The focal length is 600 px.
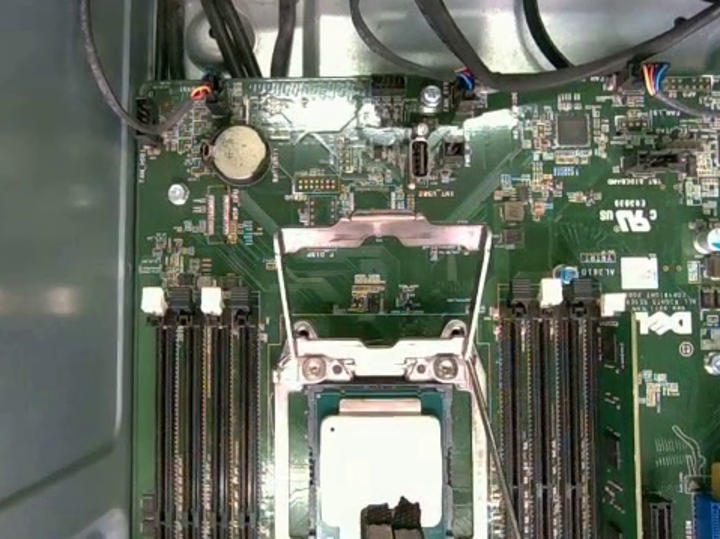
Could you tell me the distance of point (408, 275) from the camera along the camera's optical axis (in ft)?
0.71

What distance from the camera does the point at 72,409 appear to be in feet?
0.58

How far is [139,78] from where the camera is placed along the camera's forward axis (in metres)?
0.22

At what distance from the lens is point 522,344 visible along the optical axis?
213mm

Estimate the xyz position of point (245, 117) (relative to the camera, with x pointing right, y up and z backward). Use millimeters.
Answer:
(-43, 57, -222)

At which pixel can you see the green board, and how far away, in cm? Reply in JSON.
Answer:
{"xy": [571, 209], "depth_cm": 21.9}

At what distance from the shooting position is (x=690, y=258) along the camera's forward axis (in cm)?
21.7

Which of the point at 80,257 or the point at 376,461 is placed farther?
the point at 376,461

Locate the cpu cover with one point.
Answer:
(384, 227)

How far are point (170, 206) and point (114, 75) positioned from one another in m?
0.05

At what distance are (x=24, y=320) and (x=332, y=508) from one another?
0.12m

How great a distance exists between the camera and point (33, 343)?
0.16 m

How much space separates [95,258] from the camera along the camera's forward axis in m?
0.19

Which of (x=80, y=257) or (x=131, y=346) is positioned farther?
(x=131, y=346)

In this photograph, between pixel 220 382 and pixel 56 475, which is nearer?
pixel 56 475

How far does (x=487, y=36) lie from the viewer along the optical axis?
0.24 meters

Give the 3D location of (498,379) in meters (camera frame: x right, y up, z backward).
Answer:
(0.049, -0.039, -0.213)

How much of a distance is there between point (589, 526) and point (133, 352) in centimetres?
17.5

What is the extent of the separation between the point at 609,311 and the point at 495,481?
72 mm
